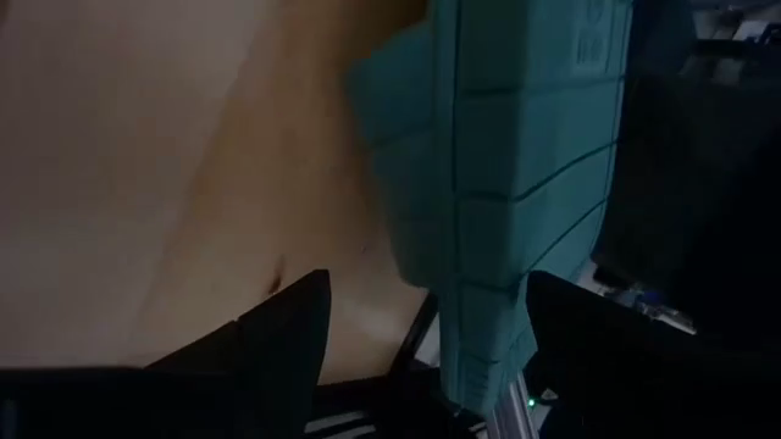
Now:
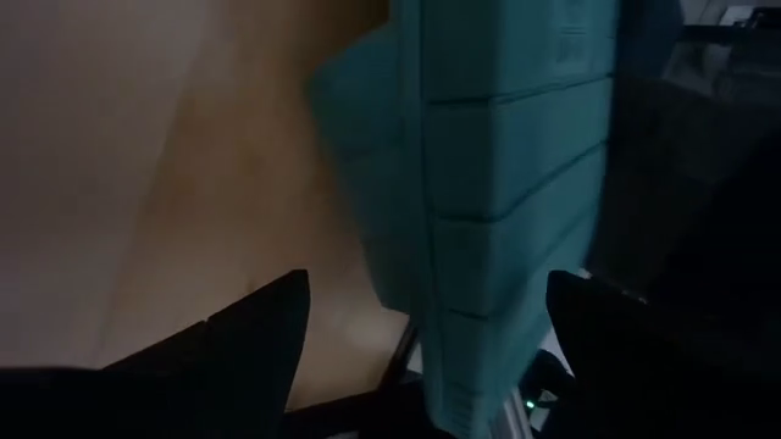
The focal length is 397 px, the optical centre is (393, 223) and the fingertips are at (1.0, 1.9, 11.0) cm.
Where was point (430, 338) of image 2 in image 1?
[448, 310]
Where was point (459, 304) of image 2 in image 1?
[479, 276]
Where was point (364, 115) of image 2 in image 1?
[399, 108]
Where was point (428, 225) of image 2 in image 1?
[454, 202]
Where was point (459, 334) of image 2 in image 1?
[477, 306]
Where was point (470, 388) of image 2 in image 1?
[485, 358]
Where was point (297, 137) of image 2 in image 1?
[329, 129]
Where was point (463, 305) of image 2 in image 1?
[482, 277]
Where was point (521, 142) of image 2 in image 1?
[542, 136]
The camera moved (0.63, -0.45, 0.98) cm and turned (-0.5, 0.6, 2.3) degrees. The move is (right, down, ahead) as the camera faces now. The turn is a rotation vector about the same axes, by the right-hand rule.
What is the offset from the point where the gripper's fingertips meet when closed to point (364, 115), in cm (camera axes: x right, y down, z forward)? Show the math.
In image 1: (399, 108)
Lens distortion: small
With the camera's turn undone = (399, 108) rotated by (0.5, -0.6, -2.3) degrees = (390, 104)
Shift in x = 390 - 364 = 26 px
Pixels from centre = 390 - 393 = -3 px
Depth = (focal length * move right - pixels from centre * move ahead) / shift = (397 * 0.63 - (-3) * 0.98) / 26 = (250.11 - (-2.94)) / 26 = 253.05 / 26 = 9.7 cm
Right of the camera = (x - centre x) * depth / focal length = (364 - 393) * 9.7 / 397 = -0.7 cm
Down from the camera = (y - centre y) * depth / focal length = (115 - 223) * 9.7 / 397 = -2.6 cm
Offset = (right, down, depth) - fingertips = (-0.7, -2.6, 9.7) - (1.0, 1.9, 11.0) = (-1.7, -4.5, -1.3) cm
Between the fingers? no
